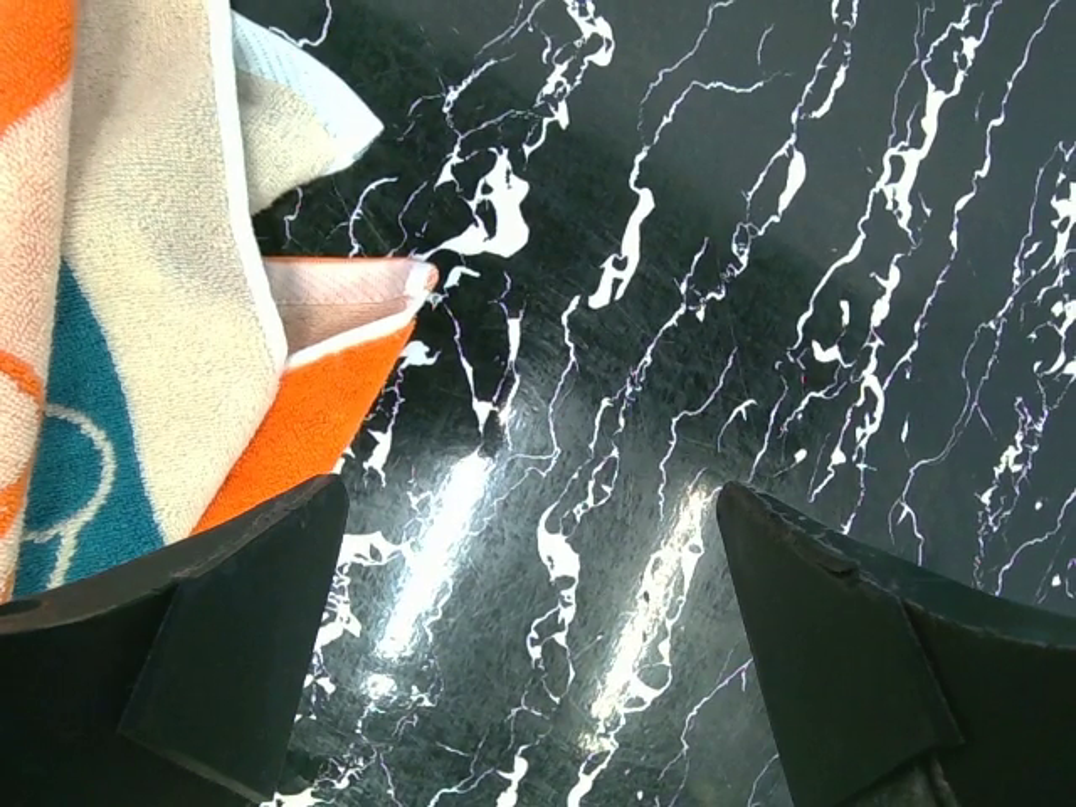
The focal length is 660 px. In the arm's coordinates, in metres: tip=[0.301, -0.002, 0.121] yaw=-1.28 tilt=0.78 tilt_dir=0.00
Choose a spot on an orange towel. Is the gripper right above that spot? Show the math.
Orange towel: at (328, 395)
Going straight down, the gripper lands at: (456, 424)
Gap right in the image ≈ -0.047 m
Gap up in the image ≈ 0.014 m
Image right, in the arm's axes = (cos(yaw), sin(yaw)) = (cos(-1.28), sin(-1.28)) = (0.287, -0.958)
Image up, in the arm's axes = (-sin(yaw), cos(yaw)) = (0.958, 0.287)
Move = gap right × image right + gap up × image up = -0.047 × (0.287, -0.958) + 0.014 × (0.958, 0.287) = (0.000, 0.049) m
Target = tip + move = (0.301, -0.002) + (0.000, 0.049) = (0.301, 0.047) m
Length of the move = √(0.000² + 0.049²) = 0.049 m
Lined up (within 0.02 m)? 0.049 ≥ 0.02, so no
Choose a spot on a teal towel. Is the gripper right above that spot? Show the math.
Teal towel: at (68, 456)
Going straight down, the gripper lands at: (456, 424)
Gap right in the image ≈ -0.124 m
Gap up in the image ≈ -0.003 m
Image right, in the arm's axes = (cos(yaw), sin(yaw)) = (cos(-1.28), sin(-1.28)) = (0.287, -0.958)
Image up, in the arm's axes = (-sin(yaw), cos(yaw)) = (0.958, 0.287)
Move = gap right × image right + gap up × image up = -0.124 × (0.287, -0.958) + (-0.003) × (0.958, 0.287) = (-0.038, 0.118) m
Target = tip + move = (0.301, -0.002) + (-0.038, 0.118) = (0.263, 0.116) m
Length of the move = √((-0.038)² + 0.118²) = 0.124 m
Lined up (within 0.02 m)? 0.124 ≥ 0.02, so no
